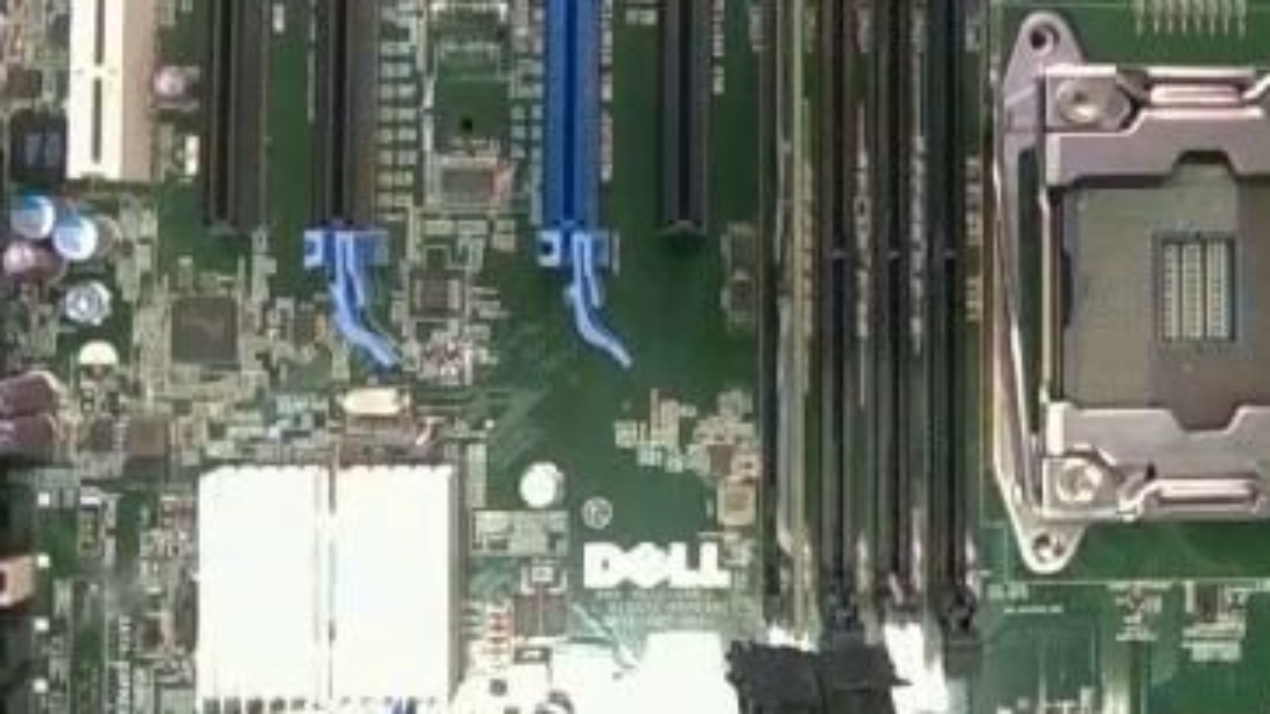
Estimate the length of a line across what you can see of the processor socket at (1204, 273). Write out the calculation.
Real span ≈ 8.2 cm
Opposite edges: (1202, 73), (1207, 517)
Span in pixels = √((1207 - 1202)² + (517 - 73)²) = 444 px
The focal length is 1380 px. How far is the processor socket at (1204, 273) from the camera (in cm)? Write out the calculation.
Distance from the camera = focal length × real span / span in pixels = 1380 × 8.2 / 444 = 25.5 cm
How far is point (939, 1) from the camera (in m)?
0.256
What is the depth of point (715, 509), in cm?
25.2
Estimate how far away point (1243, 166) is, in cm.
25.2
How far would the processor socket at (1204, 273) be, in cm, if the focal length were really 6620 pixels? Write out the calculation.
Distance from the camera = focal length × real span / span in pixels = 6620 × 8.2 / 444 = 122.3 cm
